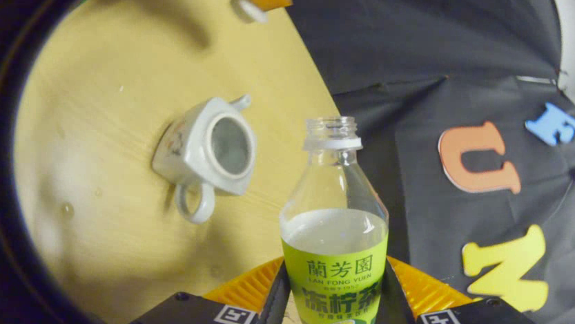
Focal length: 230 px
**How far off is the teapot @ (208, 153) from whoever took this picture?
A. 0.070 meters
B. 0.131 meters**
B.

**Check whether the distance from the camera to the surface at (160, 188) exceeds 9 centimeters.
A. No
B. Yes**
B.

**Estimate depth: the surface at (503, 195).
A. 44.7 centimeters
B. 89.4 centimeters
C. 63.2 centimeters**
A.

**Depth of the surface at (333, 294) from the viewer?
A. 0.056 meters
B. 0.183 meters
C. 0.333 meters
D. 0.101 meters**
D.

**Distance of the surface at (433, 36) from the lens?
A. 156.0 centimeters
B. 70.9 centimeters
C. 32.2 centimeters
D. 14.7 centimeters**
B.

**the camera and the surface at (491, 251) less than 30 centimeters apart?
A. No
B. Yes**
A.

